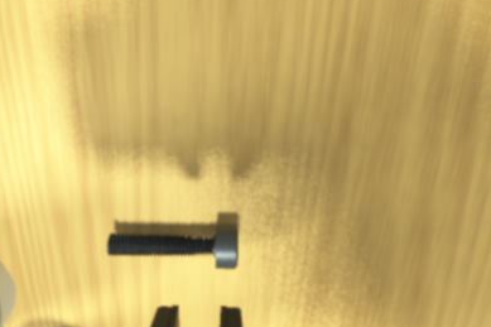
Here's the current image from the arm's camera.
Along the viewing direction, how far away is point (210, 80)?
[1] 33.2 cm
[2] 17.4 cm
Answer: 2
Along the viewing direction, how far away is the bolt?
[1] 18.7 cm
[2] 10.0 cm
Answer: 1
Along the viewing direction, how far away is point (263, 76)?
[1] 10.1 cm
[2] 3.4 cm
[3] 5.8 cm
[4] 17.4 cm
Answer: 4
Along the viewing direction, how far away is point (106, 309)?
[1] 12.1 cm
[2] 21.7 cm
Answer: 2
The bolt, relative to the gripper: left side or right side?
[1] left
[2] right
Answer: 1
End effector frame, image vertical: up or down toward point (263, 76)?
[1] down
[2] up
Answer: 2
